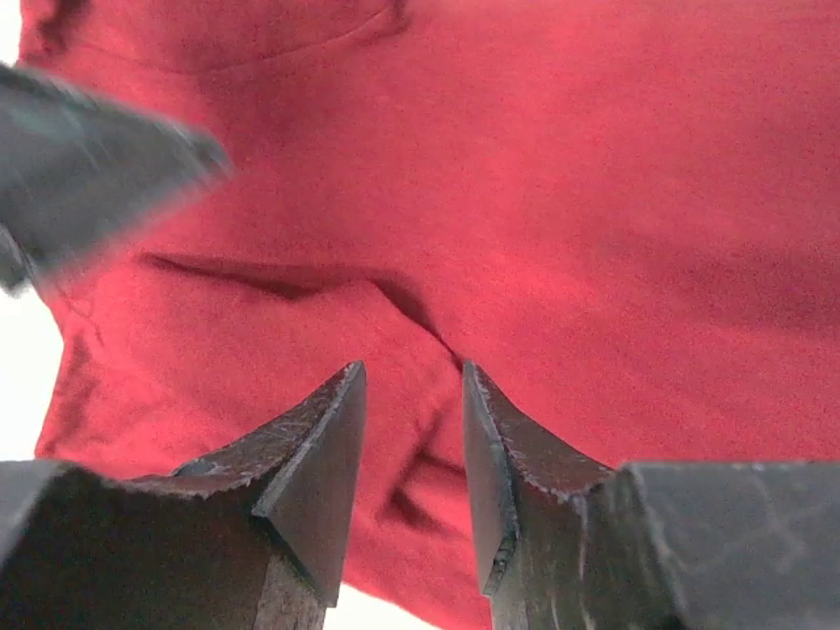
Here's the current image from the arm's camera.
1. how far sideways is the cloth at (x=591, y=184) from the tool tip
6.6 centimeters right
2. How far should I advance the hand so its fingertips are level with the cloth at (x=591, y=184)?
roughly 8.3 centimeters
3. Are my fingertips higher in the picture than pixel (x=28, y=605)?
yes
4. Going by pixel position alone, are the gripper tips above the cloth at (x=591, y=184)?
no
